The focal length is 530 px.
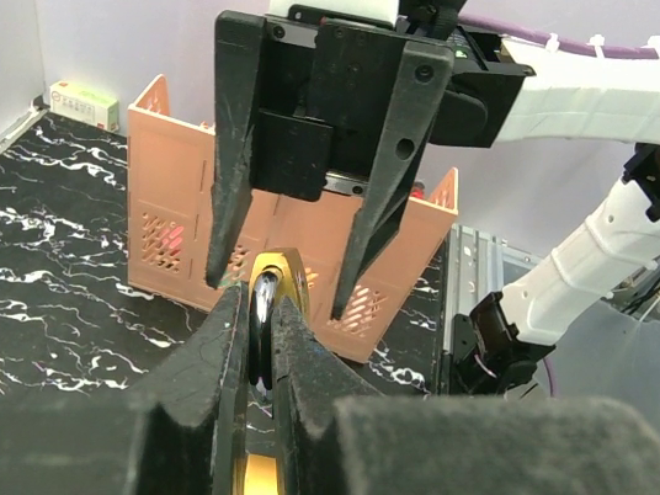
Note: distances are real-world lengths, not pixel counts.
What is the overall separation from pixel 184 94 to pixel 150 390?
0.836 m

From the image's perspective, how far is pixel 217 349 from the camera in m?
0.097

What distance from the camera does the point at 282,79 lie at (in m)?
0.250

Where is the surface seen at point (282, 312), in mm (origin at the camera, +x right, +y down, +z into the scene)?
(-11, 15, 123)

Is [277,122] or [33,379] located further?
[33,379]

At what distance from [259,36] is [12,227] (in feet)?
2.017

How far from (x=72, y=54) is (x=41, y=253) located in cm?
36.4

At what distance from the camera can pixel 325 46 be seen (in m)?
0.235

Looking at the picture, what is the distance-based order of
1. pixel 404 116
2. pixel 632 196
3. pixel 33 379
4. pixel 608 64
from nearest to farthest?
pixel 404 116 < pixel 608 64 < pixel 632 196 < pixel 33 379

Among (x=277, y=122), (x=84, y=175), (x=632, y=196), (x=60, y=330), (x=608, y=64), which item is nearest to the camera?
(x=277, y=122)

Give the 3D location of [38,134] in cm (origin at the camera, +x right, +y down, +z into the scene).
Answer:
(-47.6, -18.5, 81.6)

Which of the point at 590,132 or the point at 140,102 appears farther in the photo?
the point at 140,102

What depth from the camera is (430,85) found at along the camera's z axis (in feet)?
0.746

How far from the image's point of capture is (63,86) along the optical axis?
85.2cm

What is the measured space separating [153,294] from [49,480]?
684 mm

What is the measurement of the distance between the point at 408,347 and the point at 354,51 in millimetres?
553

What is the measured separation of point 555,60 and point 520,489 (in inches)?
15.08

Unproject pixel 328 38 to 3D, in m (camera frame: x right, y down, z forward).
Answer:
(-0.001, -0.092, 0.233)

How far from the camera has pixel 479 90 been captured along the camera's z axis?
0.334 metres

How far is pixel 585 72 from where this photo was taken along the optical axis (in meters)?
0.365

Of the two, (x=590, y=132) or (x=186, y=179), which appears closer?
(x=590, y=132)

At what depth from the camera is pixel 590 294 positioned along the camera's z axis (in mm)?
562

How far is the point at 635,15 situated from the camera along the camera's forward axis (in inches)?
26.09
